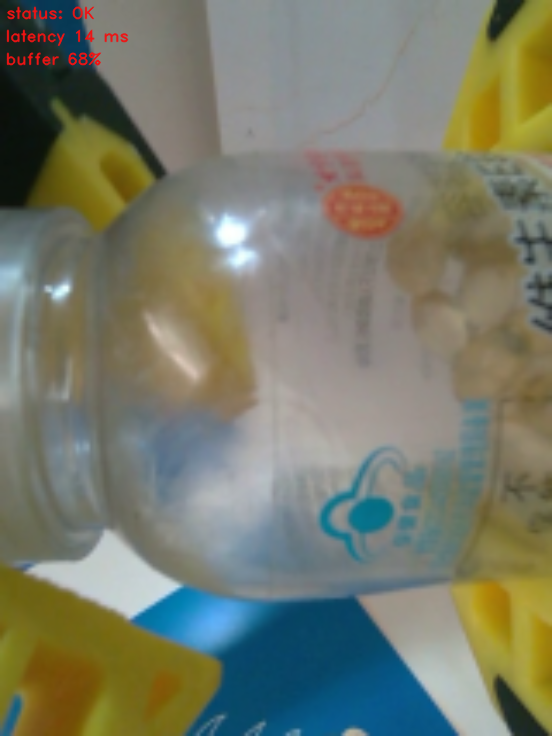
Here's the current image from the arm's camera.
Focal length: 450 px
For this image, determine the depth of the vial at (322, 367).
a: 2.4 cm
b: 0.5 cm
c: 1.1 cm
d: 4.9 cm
d
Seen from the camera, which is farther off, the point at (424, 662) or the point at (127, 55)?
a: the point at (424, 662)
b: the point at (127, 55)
b
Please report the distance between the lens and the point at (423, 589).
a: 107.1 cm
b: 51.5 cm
b
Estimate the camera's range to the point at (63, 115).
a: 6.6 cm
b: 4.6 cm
a
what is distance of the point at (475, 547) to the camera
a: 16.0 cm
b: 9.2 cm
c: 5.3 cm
c
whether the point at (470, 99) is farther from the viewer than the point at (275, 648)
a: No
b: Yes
a
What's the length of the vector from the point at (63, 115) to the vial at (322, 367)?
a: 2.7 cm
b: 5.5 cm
b
